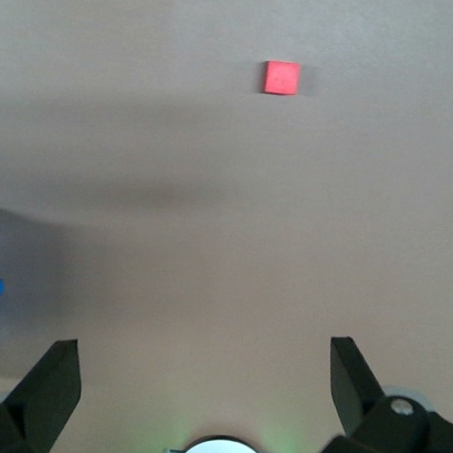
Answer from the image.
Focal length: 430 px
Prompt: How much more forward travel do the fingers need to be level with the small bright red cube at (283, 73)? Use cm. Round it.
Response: I'd say 34 centimetres.

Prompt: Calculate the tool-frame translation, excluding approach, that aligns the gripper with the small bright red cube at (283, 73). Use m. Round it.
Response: Move the gripper 0.07 metres to the right and 0.15 metres up.

